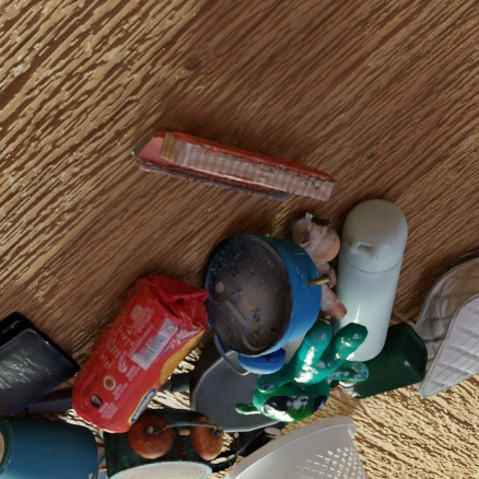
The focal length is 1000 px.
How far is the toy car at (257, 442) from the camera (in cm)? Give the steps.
Edge pixels: (229, 457), (284, 423)
Physical span parallel to the image plane ≈ 8.2 cm
Apparent span = √((284 − 229)² + (457 − 423)²) = 65 px
Distance = focal length × physical span ÷ apparent span = 1000 × 8.2 ÷ 65 = 126.2 cm
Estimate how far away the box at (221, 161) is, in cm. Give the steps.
Edge pixels: (138, 145), (332, 191)
Physical span parallel to the image plane ≈ 17.1 cm
Apparent span = √((332 − 138)² + (191 − 145)²) = 199 px
Distance = focal length × physical span ÷ apparent span = 1000 × 17.1 ÷ 199 = 85.9 cm
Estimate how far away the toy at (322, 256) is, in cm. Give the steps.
Edge pixels: (303, 214), (344, 317)
Physical span parallel to the image plane ≈ 11.1 cm
Apparent span = √((344 − 303)² + (317 − 214)²) = 111 px
Distance = focal length × physical span ÷ apparent span = 1000 × 11.1 ÷ 111 = 100.0 cm
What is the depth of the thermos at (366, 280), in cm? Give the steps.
Edge pixels: (384, 199), (350, 360)
Physical span parallel to the image plane ≈ 17.5 cm
Apparent span = √((384 − 350)² + (360 − 199)²) = 165 px
Distance = focal length × physical span ÷ apparent span = 1000 × 17.5 ÷ 165 = 106.1 cm
